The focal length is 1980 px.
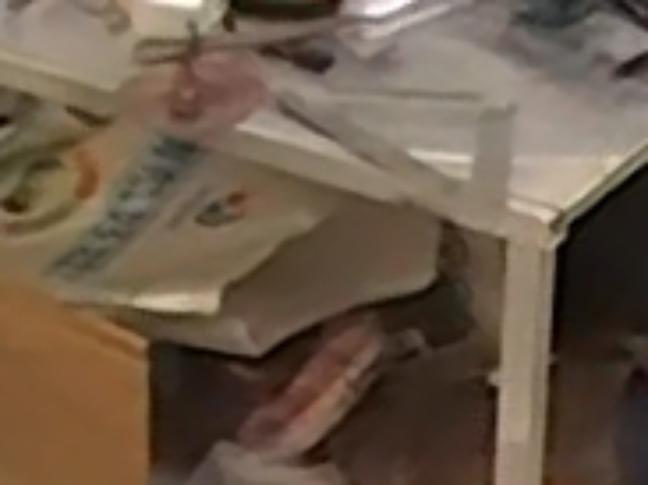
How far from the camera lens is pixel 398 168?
1415mm

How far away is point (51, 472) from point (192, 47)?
1.644ft

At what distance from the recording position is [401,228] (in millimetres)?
1874

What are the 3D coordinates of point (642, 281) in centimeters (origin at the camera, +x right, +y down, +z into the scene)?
(27.8, 3.4, 173.7)

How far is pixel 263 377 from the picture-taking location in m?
1.966

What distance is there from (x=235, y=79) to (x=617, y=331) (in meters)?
0.408

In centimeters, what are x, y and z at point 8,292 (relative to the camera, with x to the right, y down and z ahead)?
(-28.1, 4.4, 174.9)

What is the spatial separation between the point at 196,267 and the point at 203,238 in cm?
5.3

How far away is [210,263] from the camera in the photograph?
1749mm

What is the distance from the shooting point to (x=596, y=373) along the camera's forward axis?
1.651 meters

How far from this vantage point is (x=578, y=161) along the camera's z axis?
4.598 feet

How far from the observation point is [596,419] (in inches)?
64.87

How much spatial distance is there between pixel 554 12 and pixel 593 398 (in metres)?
0.320

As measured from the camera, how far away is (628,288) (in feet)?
5.658

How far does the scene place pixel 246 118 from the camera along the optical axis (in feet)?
4.862

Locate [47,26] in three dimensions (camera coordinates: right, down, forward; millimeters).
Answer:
(-230, -180, 1641)
